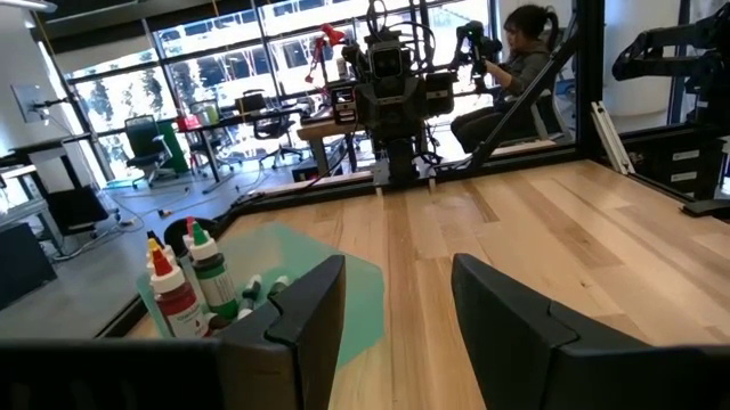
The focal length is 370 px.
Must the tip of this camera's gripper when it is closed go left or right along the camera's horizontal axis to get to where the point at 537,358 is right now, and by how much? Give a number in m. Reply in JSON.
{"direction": "right", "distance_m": 0.019}

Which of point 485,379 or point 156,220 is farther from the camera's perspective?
point 156,220

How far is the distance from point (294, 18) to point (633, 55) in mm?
3825

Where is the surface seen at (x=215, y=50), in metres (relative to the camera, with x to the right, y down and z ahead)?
(-1.716, -1.778, 4.130)

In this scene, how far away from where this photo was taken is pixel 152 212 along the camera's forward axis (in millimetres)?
3813

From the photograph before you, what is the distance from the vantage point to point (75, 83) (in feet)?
13.939

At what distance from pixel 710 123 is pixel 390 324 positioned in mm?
757

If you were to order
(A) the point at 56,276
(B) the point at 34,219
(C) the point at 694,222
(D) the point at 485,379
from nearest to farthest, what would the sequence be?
(D) the point at 485,379 < (C) the point at 694,222 < (A) the point at 56,276 < (B) the point at 34,219

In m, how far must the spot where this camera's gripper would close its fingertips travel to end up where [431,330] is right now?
0.266

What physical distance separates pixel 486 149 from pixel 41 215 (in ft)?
12.889

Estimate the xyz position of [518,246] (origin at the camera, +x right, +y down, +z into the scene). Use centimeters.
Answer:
(19.0, 4.8, 46.5)

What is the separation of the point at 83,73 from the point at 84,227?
1.980 meters

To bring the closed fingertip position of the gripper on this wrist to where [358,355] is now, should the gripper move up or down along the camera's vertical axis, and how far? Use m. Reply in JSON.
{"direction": "down", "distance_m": 0.117}

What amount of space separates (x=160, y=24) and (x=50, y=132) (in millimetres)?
1609

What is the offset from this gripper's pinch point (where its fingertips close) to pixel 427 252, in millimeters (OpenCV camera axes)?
(69, 39, 384)

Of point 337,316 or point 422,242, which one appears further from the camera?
point 422,242

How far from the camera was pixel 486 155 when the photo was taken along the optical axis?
0.734m

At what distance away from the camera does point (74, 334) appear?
200.2 centimetres

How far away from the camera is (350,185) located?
0.814m

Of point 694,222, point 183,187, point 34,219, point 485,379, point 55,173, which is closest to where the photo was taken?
point 485,379

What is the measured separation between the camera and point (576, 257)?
418 mm

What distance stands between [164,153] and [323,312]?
514.4 cm

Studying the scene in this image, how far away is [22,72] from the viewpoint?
3.595 m

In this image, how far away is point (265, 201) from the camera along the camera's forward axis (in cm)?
79.8

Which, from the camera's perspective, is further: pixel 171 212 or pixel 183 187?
pixel 183 187

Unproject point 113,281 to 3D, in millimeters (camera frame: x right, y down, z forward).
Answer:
(-1789, 518, 2577)

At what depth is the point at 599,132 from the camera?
0.667m
